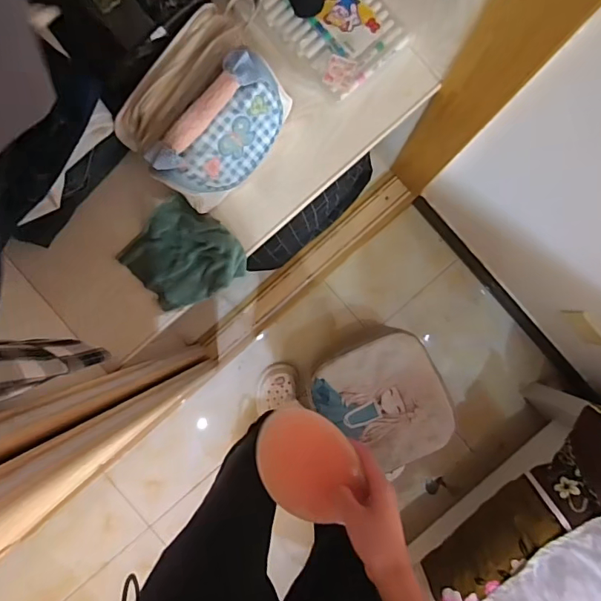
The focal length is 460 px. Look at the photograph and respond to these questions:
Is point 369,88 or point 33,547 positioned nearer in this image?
point 369,88

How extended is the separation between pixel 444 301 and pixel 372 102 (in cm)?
68.2

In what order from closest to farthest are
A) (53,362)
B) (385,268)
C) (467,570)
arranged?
1. (53,362)
2. (467,570)
3. (385,268)

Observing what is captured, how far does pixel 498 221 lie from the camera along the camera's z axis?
3.150 feet

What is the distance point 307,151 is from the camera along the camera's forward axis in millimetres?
681

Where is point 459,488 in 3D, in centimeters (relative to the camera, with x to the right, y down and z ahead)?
(40.8, 48.3, 117.6)

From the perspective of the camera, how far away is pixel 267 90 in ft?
1.902

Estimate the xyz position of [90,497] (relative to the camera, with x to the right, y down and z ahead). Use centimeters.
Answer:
(-55.2, 51.7, 120.6)

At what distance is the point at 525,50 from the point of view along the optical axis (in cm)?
49.9

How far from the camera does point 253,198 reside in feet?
2.266

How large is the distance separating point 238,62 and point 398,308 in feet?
2.779

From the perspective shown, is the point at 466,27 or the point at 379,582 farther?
the point at 466,27

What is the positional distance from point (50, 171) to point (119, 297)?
213 millimetres

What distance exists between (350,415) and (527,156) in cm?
58.8

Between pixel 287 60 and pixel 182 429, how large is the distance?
89.9cm

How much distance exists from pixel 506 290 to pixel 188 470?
90.6 centimetres

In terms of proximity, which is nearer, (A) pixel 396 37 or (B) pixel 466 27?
(B) pixel 466 27

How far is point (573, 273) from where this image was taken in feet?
2.834

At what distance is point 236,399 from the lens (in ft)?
3.943

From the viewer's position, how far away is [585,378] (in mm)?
1086

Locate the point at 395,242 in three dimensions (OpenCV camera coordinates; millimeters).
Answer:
(254, -153, 1224)

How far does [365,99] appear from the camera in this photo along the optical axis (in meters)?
0.653

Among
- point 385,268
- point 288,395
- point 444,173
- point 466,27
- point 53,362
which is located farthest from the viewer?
point 385,268
